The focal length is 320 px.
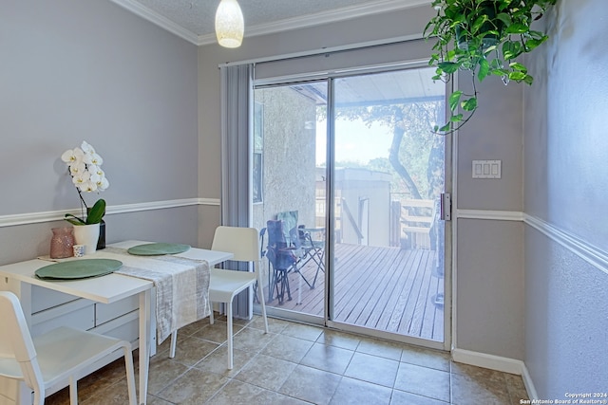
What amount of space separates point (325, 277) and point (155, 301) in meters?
1.45

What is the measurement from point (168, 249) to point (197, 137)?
4.56 ft

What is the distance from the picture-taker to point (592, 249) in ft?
3.10

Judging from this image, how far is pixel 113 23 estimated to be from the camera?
7.49 ft

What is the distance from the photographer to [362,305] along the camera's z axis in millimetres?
2619

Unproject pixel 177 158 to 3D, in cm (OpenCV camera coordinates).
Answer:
(-112, -39, 285)

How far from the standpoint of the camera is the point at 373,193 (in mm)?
2512

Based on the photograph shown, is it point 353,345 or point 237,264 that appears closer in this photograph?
point 353,345

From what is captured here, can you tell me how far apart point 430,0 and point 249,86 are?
1.49 metres

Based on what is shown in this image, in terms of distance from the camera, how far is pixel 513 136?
6.47 feet

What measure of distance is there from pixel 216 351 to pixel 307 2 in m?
2.59

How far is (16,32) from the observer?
1771 mm

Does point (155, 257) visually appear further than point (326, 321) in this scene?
No

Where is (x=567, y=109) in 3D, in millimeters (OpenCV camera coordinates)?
(958, -338, 1176)

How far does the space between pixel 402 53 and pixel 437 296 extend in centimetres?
176

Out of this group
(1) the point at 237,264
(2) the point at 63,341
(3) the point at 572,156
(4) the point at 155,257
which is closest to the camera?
(3) the point at 572,156

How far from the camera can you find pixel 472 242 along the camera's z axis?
2.11 meters

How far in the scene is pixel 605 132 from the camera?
0.86 metres

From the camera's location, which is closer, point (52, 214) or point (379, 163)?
point (52, 214)

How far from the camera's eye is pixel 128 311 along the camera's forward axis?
7.27 ft

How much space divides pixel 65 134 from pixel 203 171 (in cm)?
119

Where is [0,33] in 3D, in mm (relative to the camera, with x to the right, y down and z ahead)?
(-1604, -894, 1710)

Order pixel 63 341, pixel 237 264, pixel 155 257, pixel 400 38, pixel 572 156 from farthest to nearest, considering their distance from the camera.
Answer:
1. pixel 237 264
2. pixel 400 38
3. pixel 155 257
4. pixel 63 341
5. pixel 572 156
